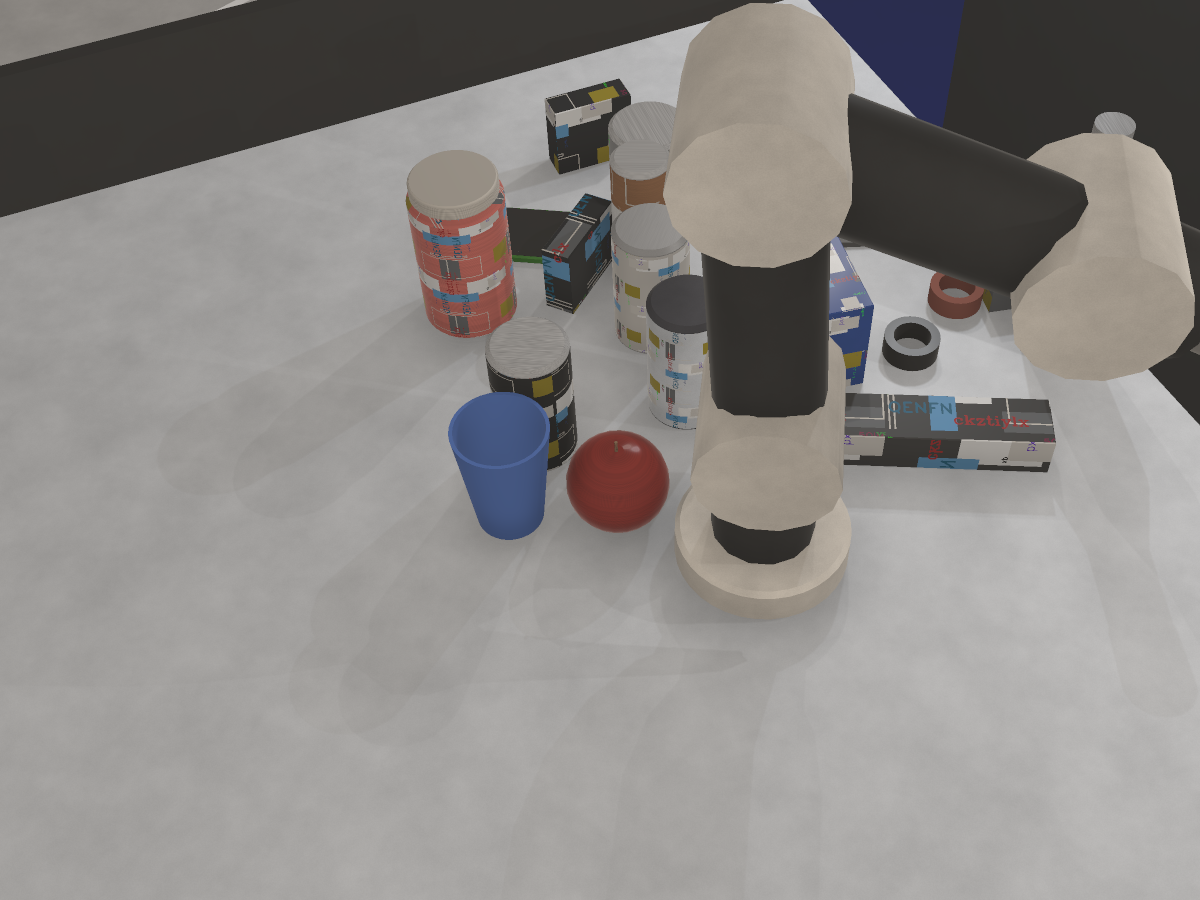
[request] Is the gap between the camera and the can at 642,266 smaller than 92 cm?
[reply] no
[request] More than 70 cm between the camera and the surface at 422,221?
[reply] yes
[request] Estimate depth: the surface at 631,201. Answer in cm.
[reply] 124.2
[request] what is distance of the box at 578,253 to the camera
Answer in cm.
[reply] 126.9
[request] What's the z-distance of the surface at 236,177 from the camera? Answer in cm.
[reply] 145.1
[request] How far back from the lens is the surface at 1197,382? Answer in cm.
[reply] 155.1
